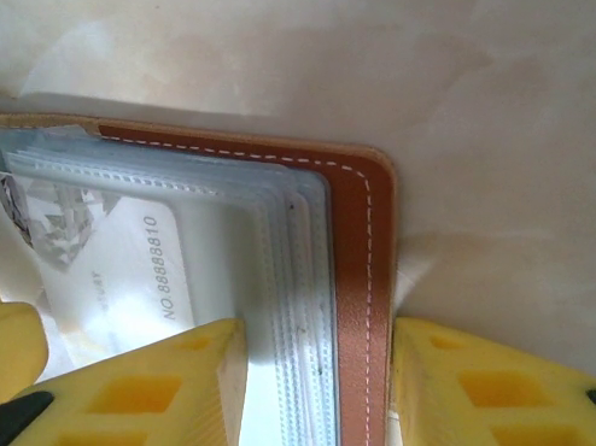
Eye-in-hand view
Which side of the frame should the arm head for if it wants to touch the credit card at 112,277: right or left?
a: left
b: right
a
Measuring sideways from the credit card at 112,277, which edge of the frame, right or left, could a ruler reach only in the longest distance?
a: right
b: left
a
